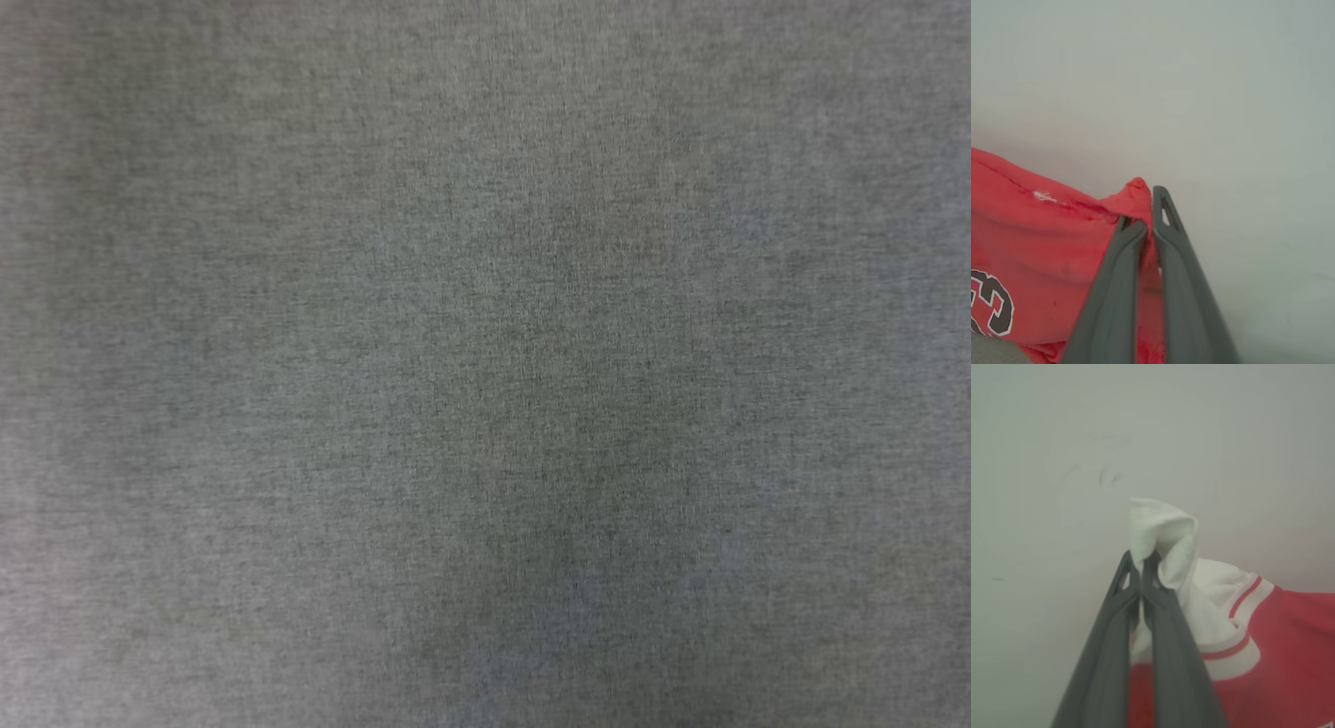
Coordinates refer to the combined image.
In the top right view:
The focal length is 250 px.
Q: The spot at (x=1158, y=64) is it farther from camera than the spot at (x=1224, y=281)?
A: no
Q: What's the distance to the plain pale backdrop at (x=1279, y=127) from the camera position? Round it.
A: Along the camera's viewing axis, the plain pale backdrop at (x=1279, y=127) is 21cm out.
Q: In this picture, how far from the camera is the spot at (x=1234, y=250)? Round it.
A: The depth at the spot at (x=1234, y=250) is 28cm.
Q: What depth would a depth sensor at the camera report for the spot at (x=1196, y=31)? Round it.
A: Measured from the camera, the spot at (x=1196, y=31) is 20cm away.
